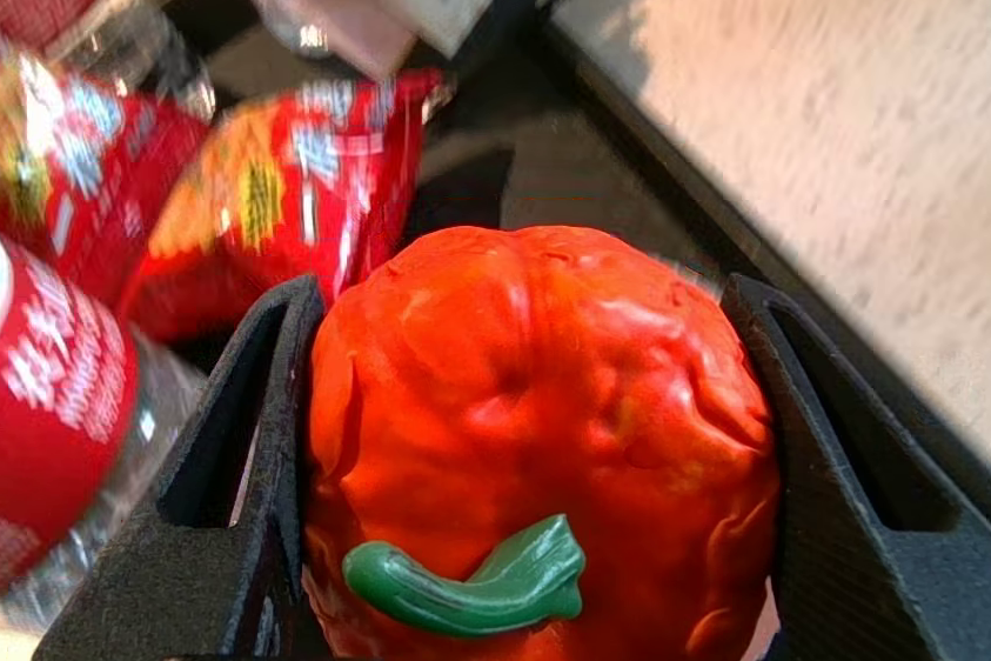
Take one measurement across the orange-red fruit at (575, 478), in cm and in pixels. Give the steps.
True size ≈ 5.3 cm
Opposite edges: (308, 478), (778, 478)
Apparent size = 778 − 308 = 470 px
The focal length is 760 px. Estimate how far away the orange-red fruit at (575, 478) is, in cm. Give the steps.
Distance = focal length × true size / apparent size = 760 × 5.3 / 470 = 8.6 cm
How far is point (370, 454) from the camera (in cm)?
8.3
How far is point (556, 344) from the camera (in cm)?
8.3
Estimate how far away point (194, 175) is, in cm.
23.5
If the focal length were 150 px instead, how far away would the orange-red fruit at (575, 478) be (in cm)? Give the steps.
Distance = focal length × true size / apparent size = 150 × 5.3 / 470 = 1.7 cm
